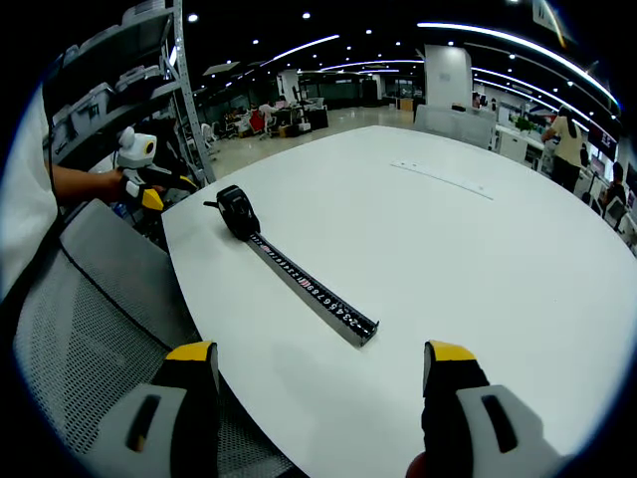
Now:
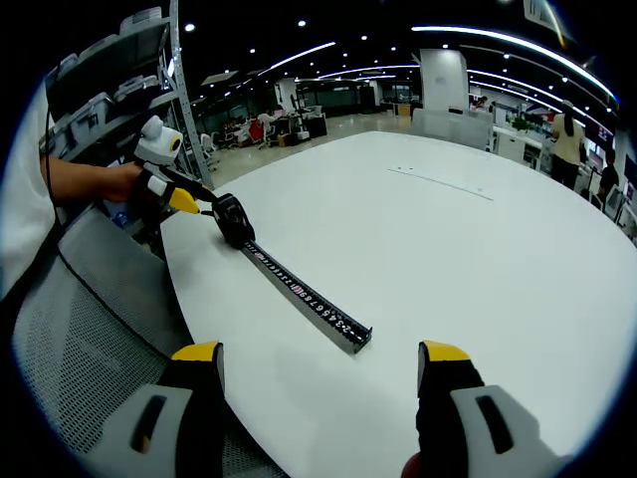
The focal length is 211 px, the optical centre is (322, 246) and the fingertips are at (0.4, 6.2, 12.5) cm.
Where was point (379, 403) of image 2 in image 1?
[385, 396]
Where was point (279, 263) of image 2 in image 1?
[285, 256]
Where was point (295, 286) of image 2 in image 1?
[301, 279]
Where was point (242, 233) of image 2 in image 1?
[247, 225]
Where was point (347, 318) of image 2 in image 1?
[354, 311]
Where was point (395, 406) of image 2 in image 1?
[400, 400]
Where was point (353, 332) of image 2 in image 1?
[360, 326]
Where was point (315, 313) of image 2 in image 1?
[322, 306]
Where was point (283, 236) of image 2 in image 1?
[288, 229]
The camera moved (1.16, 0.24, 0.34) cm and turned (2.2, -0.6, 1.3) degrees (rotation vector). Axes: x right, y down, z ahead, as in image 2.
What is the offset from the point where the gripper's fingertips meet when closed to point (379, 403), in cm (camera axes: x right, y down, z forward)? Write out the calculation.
Match in image 1: (385, 396)
Lens distortion: too large to triangulate
Estimated depth ≈ 14.2 cm
Right of the camera ≈ 5.0 cm
Down from the camera ≈ 13.8 cm
From the fingertips = (right, down, depth) - fingertips = (5.0, 13.8, 14.2) - (0.4, 6.2, 12.5) = (4.6, 7.6, 1.7) cm
Would closing now pinch that exact spot? no
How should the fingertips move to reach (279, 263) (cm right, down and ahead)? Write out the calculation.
Match in image 1: (285, 256)
Lens distortion: small
With the camera's turn undone = (285, 256) rotated by (-2.2, 0.6, -1.3) degrees = (288, 265)
Disparity in x = 288 - 279 = 9 px, too small to triangulate
Estimated depth ≈ 29.4 cm
Right of the camera = (x - centre x) * depth / focal length = (279 - 322) * 29.4 / 211 = -6.0 cm
Down from the camera = (y - centre y) * depth / focal length = (263 - 246) * 29.4 / 211 = 2.4 cm
From the fingertips = (right, down, depth) - fingertips = (-6.0, 2.4, 29.4) - (0.4, 6.2, 12.5) = (-6.4, -3.8, 16.9) cm
Would closing now pinch that exact spot? no
